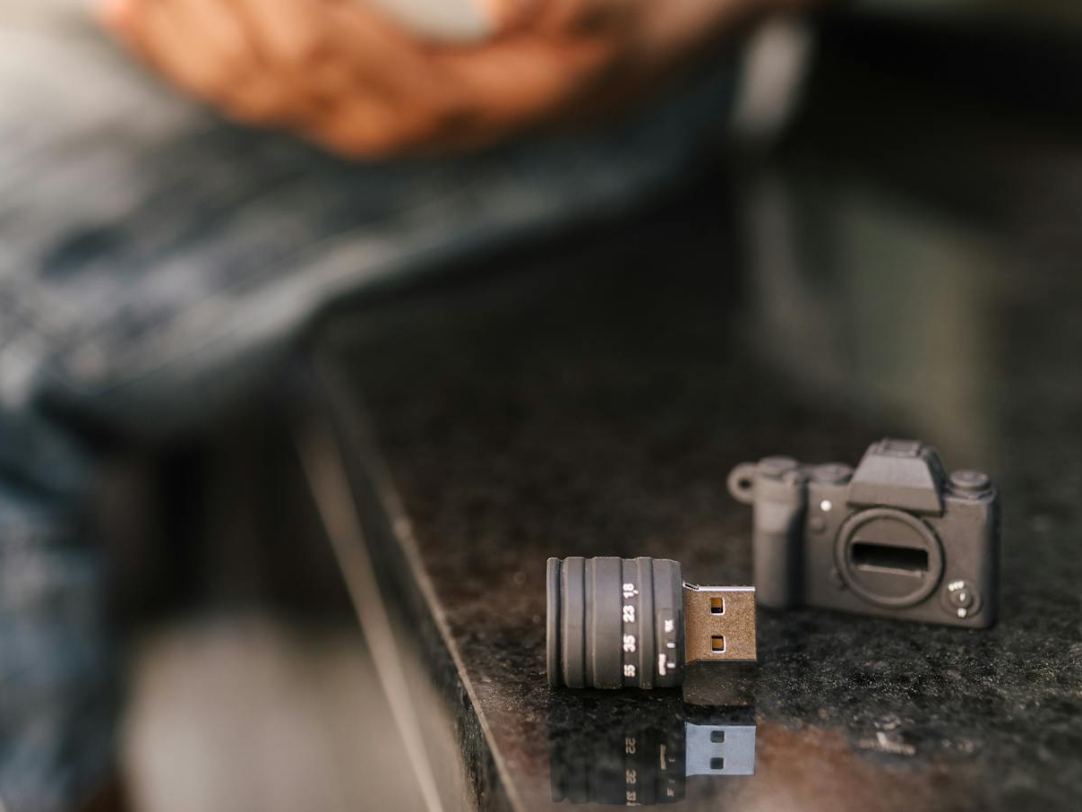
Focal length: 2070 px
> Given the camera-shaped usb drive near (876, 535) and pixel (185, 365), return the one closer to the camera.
The camera-shaped usb drive near (876, 535).
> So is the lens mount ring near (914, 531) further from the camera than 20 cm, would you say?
Yep.
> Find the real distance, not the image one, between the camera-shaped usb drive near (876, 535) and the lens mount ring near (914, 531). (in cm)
0.6 cm.
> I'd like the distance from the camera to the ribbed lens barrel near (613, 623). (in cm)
31.5 cm.
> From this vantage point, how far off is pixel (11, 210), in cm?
47.0 cm.
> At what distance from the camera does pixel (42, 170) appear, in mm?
474 mm.
